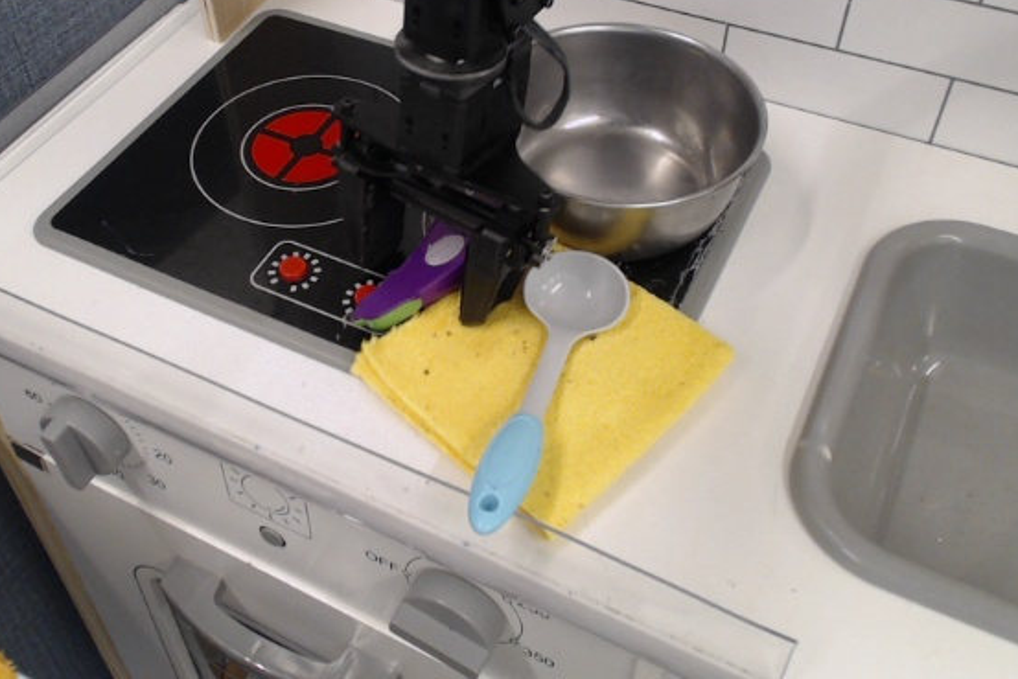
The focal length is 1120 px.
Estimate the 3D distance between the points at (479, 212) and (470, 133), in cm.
3.5
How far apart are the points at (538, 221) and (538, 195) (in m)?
0.010
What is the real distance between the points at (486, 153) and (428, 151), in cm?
2.4
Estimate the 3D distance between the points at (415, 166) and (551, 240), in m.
0.057
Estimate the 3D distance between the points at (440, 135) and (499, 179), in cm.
2.8
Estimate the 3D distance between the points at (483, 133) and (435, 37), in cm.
4.7
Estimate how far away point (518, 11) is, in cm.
37.5
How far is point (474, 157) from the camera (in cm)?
41.3
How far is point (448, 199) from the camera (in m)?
0.427
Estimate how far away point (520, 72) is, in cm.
41.5
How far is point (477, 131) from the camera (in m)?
0.406
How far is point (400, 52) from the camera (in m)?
0.386
